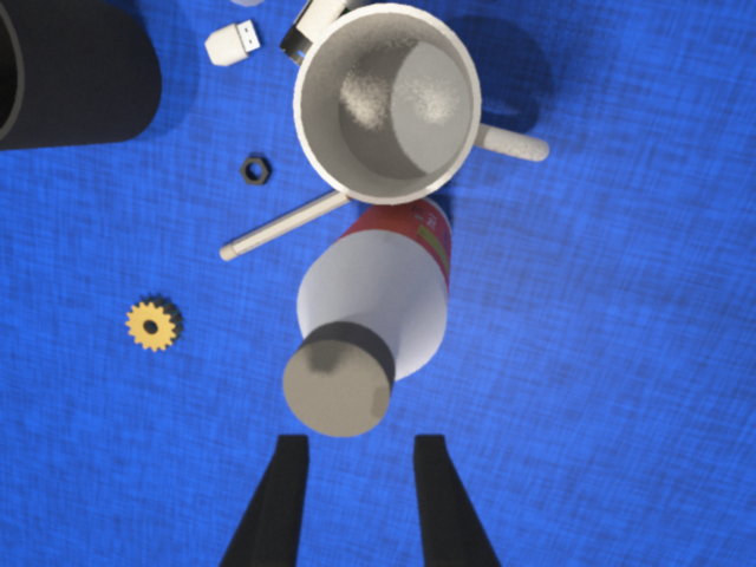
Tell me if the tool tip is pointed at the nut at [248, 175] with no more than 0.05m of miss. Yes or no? No.
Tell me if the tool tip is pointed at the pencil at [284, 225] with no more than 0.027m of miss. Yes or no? No.
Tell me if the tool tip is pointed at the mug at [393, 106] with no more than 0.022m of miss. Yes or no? No.
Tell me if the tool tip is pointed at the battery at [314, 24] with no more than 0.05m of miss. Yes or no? No.
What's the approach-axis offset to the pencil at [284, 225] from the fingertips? 20.7cm.
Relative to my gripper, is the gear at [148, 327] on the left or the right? Left.
